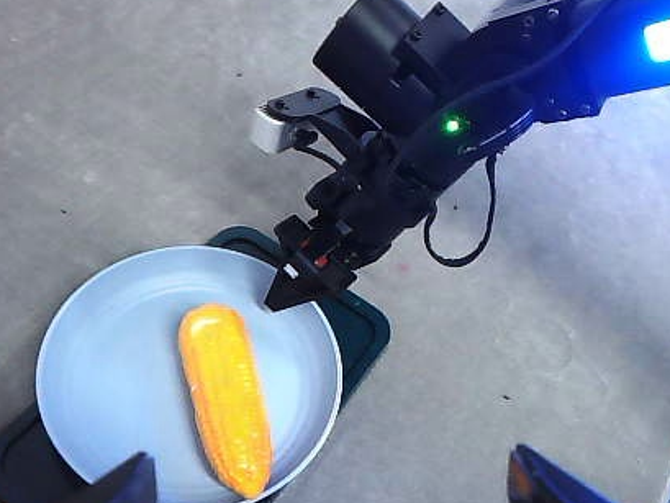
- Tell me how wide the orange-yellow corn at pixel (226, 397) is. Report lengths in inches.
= 1.9
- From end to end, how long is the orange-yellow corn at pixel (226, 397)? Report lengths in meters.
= 0.135
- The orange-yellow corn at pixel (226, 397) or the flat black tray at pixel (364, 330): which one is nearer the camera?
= orange-yellow corn
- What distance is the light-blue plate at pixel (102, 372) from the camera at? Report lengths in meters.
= 0.523
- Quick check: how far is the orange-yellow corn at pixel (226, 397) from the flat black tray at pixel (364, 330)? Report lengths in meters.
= 0.139
